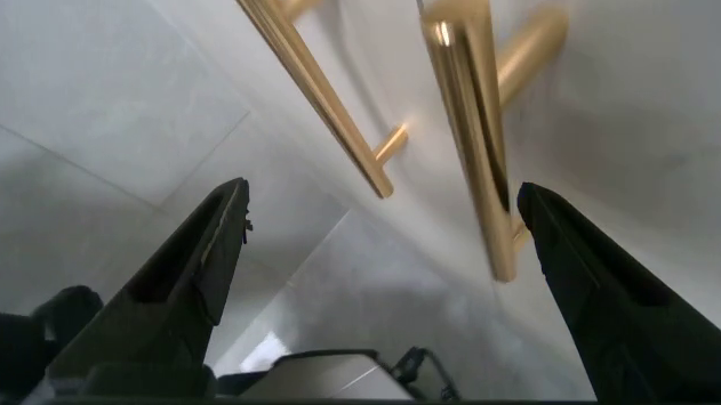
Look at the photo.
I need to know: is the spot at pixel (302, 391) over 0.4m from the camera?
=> yes
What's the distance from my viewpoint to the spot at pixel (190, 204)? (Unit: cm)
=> 73.8cm
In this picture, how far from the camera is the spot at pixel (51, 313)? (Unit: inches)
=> 20.2in
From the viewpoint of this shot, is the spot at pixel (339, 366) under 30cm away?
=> no
